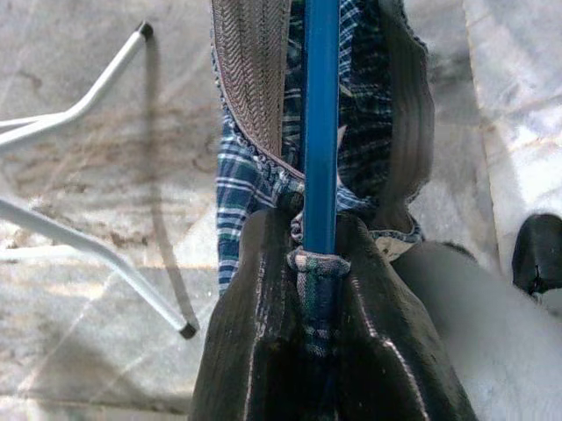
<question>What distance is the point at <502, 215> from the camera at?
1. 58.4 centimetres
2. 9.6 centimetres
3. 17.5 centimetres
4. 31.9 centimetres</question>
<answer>1</answer>
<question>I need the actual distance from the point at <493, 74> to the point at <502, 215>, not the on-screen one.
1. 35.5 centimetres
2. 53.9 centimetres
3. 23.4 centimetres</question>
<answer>3</answer>
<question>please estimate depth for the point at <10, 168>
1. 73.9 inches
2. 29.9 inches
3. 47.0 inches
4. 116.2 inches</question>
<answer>2</answer>
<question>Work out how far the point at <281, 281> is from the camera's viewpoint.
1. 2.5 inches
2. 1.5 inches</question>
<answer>1</answer>
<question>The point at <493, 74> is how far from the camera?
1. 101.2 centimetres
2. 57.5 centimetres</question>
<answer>2</answer>
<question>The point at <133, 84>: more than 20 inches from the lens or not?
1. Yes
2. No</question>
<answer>1</answer>
